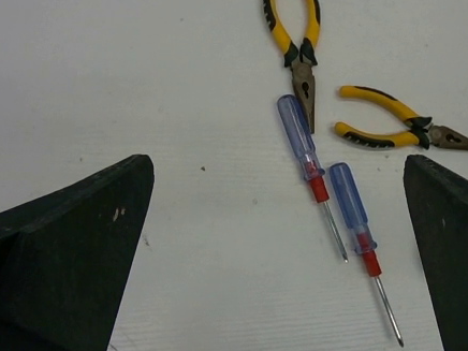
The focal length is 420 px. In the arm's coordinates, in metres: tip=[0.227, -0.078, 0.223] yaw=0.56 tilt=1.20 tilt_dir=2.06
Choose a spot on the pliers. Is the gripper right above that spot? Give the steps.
Pliers: at (304, 77)
Where the gripper would land: (241, 214)
Gap right in the image ~ 0.054 m
Gap up in the image ~ 0.126 m
Image right, in the arm's axes = (cos(yaw), sin(yaw)) = (cos(0.56), sin(0.56)) = (0.847, 0.531)
Image up, in the arm's axes = (-sin(yaw), cos(yaw)) = (-0.531, 0.847)
Move = gap right * image right + gap up * image up = 0.054 * (0.847, 0.531) + 0.126 * (-0.531, 0.847) = (-0.021, 0.135) m
Target = tip + move = (0.227, -0.078) + (-0.021, 0.135) = (0.206, 0.057) m
Length of the move = sqrt((-0.021)**2 + 0.135**2) = 0.137 m
Lined up (within 0.02 m)? 0.137 >= 0.02, so no
